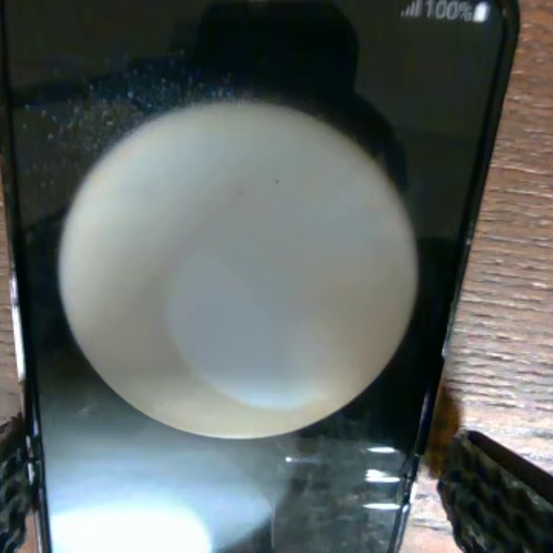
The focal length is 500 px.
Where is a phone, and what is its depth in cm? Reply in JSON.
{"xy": [392, 68], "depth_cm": 7.3}
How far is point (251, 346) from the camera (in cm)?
8.3
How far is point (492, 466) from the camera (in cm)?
8.3
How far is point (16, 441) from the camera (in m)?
0.087
